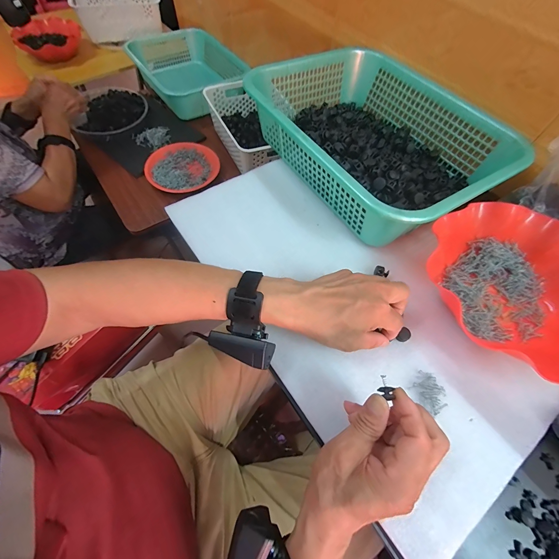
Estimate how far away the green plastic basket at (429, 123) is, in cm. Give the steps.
Edges: (244, 78), (533, 159)
Real size ≈ 49.5 cm
Apparent size = √((533 − 244)² + (159 − 78)²) = 300 px
Focal length ≈ 280 px
Distance from the camera = focal length × real size / apparent size = 280 × 49.5 / 300 = 46.2 cm
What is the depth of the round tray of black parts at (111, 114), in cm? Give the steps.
Edges: (77, 118), (143, 118)
Real size ≈ 19.8 cm
Apparent size = 143 − 77 = 66 px
Distance from the camera = focal length × real size / apparent size = 280 × 19.8 / 66 = 84.0 cm
